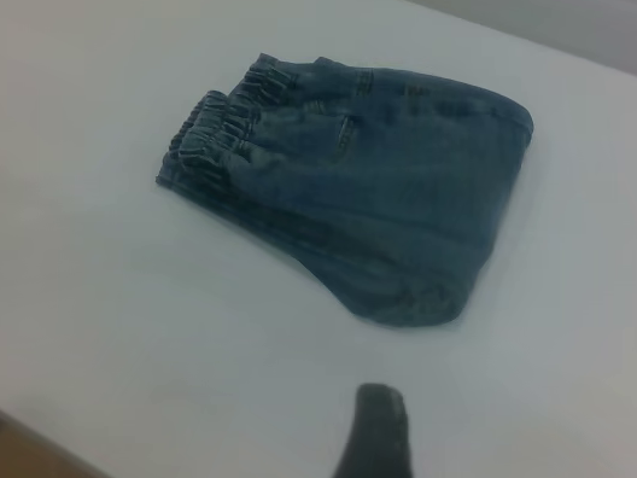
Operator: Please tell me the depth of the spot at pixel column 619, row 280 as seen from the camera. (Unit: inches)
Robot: About 19.9 in.
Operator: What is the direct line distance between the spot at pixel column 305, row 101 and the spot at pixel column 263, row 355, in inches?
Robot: About 8.8 in.
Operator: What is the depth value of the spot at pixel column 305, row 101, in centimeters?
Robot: About 58.9 cm.
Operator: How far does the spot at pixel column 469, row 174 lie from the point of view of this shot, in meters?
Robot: About 0.549 m.
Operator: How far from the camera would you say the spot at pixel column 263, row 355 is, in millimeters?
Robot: About 463 mm.
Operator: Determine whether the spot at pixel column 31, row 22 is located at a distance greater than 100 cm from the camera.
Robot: No.
